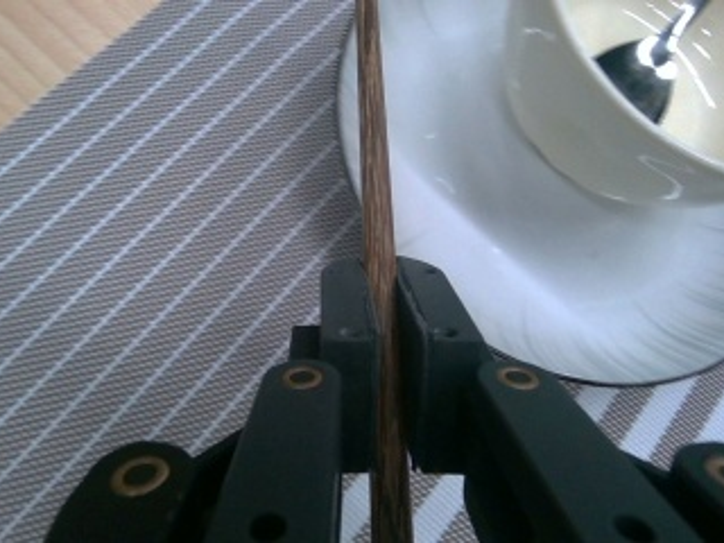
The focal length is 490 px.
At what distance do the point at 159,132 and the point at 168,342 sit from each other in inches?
3.04

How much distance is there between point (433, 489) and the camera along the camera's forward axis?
0.17m

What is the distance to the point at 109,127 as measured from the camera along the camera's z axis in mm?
173

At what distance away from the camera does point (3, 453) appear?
146mm

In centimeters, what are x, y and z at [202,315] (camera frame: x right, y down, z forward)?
(-5.5, 1.5, 16.6)

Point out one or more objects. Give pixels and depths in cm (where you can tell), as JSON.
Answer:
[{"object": "spoon", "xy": [652, 73], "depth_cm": 17.1}, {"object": "saucer", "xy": [444, 213], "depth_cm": 18.2}, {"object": "white cup", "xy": [670, 136]}, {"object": "chopstick", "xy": [376, 170], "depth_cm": 12.8}]

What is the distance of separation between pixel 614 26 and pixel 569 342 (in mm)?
121

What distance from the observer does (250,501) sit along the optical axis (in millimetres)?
51

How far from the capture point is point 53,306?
157 mm

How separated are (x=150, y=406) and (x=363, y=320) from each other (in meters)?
0.10

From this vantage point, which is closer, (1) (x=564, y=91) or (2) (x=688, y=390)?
(1) (x=564, y=91)

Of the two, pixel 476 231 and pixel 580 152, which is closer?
pixel 580 152

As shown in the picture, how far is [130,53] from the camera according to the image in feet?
0.59

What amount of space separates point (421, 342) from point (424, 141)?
0.12m

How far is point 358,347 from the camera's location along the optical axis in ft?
0.26

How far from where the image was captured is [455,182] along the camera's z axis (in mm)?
186

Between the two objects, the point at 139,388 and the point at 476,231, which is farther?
the point at 476,231

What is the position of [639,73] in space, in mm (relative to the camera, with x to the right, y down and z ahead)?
(94, -67, 172)
